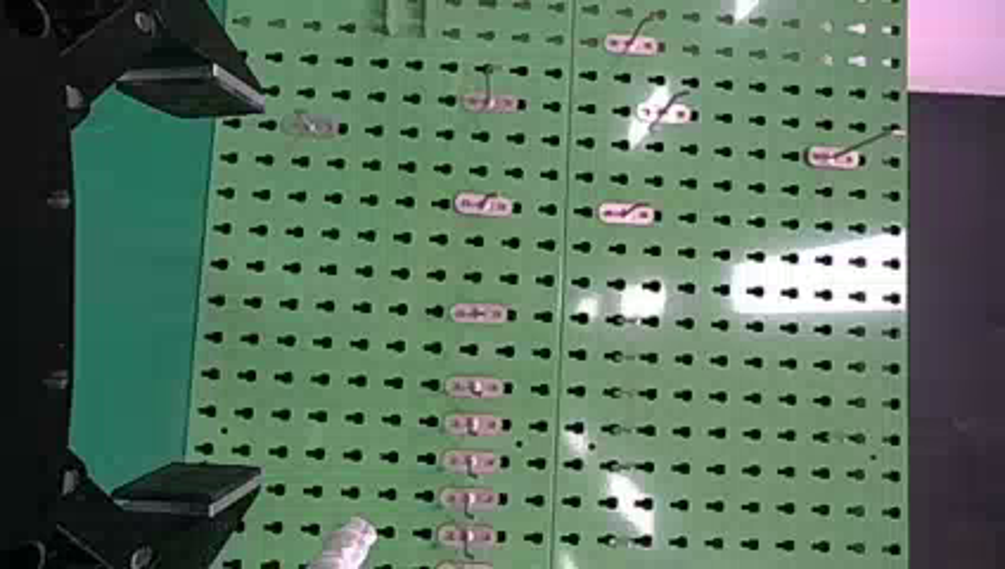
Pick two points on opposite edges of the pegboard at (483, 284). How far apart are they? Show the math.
Real size ≈ 98.4 cm
Endpoints: (202, 284), (901, 284)
Size in pixels = 901 - 202 = 699 px
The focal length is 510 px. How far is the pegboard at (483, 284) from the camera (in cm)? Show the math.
Distance from the camera = focal length · real size / size in pixels = 510 · 98.4 / 699 = 71.8 cm
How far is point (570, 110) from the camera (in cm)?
73.1
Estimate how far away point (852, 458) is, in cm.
71.0
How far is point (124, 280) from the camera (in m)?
0.551
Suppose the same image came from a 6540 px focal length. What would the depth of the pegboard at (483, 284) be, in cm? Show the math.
Distance from the camera = focal length · real size / size in pixels = 6540 · 98.4 / 699 = 920.7 cm
